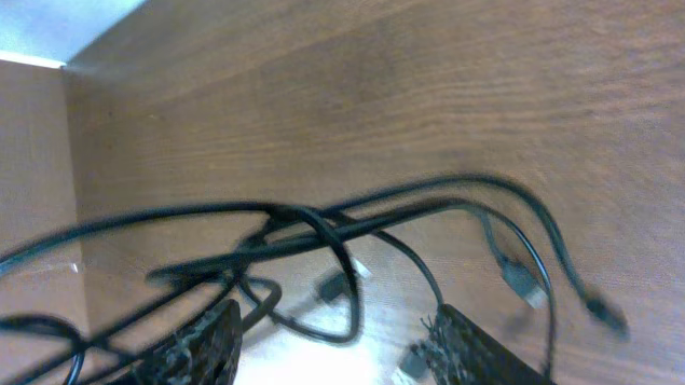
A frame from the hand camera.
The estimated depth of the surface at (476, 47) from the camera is 23 cm.
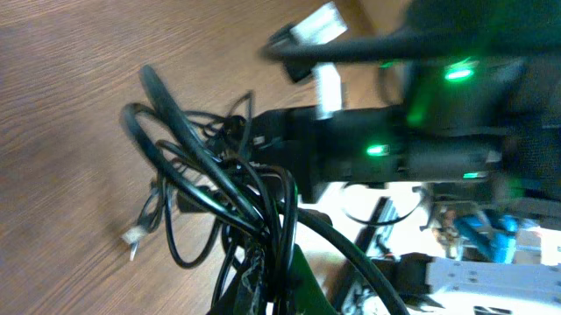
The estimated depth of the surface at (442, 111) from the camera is 15 cm.
